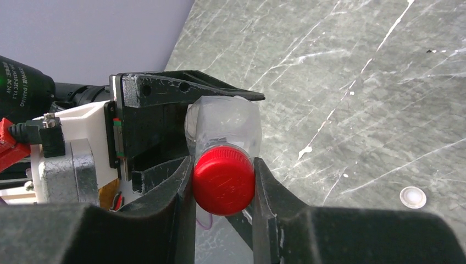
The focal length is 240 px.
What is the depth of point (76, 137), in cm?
13.4
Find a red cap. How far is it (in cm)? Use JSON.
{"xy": [223, 179], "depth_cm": 11.0}
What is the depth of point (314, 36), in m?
0.456
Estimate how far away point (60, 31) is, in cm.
53.6
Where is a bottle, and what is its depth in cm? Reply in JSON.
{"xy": [222, 122], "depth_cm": 15.9}
